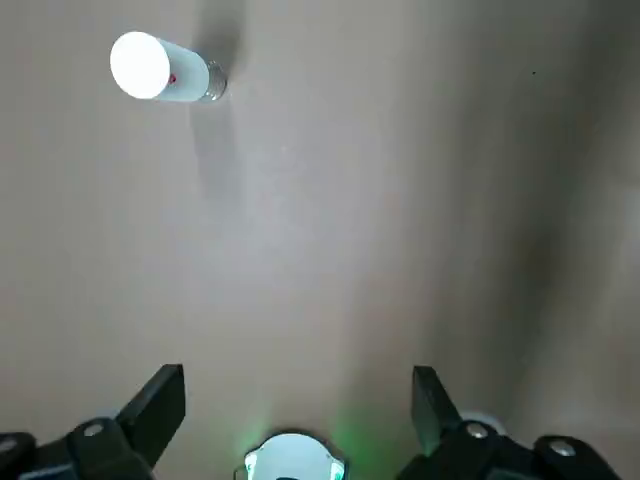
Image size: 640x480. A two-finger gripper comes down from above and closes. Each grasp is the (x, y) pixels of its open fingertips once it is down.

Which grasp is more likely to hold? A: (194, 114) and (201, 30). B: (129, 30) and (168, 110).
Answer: B

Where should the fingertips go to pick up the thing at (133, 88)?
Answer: [[152, 109], [159, 27]]

